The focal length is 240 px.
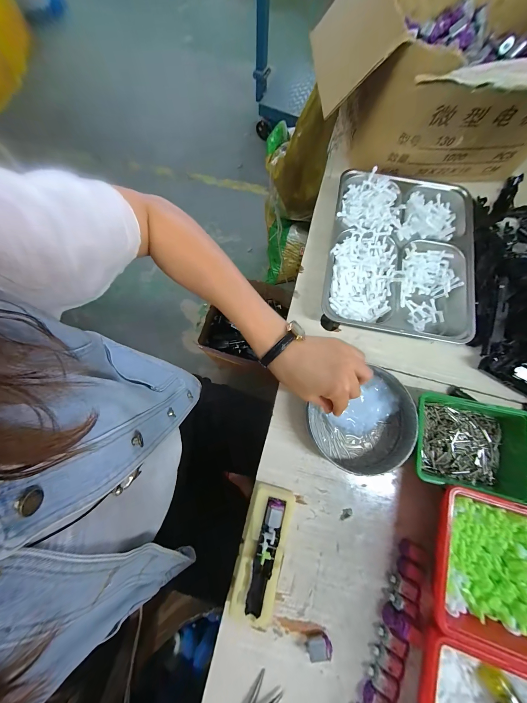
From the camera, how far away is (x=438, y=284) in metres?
0.39

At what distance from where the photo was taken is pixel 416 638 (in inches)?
10.43

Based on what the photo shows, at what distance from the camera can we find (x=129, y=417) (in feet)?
0.83

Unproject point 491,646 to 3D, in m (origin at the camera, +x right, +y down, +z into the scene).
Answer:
(0.230, 0.298, 0.243)

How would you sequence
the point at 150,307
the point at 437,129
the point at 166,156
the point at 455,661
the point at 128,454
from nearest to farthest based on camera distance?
the point at 128,454 → the point at 455,661 → the point at 437,129 → the point at 150,307 → the point at 166,156

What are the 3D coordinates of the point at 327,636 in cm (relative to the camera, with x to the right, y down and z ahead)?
(7.6, 33.8, 28.6)

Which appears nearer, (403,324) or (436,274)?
(403,324)

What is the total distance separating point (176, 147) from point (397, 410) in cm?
164.5

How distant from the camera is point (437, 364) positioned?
0.37m

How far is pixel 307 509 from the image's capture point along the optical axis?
0.32 metres

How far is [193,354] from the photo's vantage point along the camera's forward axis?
1107 millimetres

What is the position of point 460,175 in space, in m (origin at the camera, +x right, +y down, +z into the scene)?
(0.353, -0.316, 0.436)

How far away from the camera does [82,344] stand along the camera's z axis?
243mm

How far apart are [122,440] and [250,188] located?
142.8 centimetres

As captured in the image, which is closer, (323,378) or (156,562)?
(323,378)

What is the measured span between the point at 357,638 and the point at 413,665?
0.07 m

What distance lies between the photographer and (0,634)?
143mm

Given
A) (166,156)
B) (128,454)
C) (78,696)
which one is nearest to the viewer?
(128,454)

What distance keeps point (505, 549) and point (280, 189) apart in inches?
29.13

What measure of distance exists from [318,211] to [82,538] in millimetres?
530

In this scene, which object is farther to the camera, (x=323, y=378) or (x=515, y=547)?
(x=515, y=547)

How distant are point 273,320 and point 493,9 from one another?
668mm

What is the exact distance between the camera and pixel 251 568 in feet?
0.92
